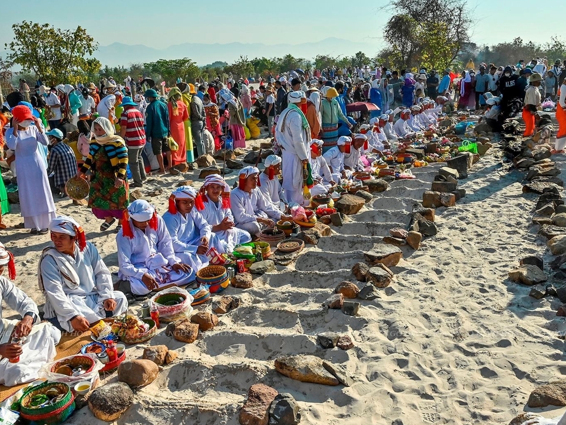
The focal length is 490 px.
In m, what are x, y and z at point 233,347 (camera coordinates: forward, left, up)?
(4.14, 0.42, -1.15)

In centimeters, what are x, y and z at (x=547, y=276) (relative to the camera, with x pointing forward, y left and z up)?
(494, -277, -67)

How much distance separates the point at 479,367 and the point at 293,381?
56.6 inches

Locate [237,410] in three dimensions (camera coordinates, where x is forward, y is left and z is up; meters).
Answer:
(3.35, 0.31, -1.36)

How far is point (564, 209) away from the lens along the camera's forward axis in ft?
21.3

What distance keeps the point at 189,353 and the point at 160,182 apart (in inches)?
239

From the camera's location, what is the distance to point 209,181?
6111 millimetres

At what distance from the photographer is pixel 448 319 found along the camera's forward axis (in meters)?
4.39

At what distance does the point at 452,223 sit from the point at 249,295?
11.2 ft

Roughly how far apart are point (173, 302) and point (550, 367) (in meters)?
3.26

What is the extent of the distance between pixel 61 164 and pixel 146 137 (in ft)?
7.07

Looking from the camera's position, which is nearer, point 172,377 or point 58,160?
point 172,377

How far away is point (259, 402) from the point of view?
3.30m

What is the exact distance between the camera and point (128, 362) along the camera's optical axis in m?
3.63

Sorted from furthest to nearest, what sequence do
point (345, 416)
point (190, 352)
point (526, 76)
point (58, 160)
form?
point (526, 76) > point (58, 160) > point (190, 352) > point (345, 416)

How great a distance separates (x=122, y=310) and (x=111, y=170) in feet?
8.28

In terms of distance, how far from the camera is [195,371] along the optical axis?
3822mm

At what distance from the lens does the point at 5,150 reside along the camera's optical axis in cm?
1154

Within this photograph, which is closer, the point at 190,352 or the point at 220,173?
the point at 190,352

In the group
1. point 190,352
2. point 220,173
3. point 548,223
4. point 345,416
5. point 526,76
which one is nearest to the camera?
point 345,416

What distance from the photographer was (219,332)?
430 cm

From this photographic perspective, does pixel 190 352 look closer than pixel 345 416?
No

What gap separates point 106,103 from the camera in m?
9.80
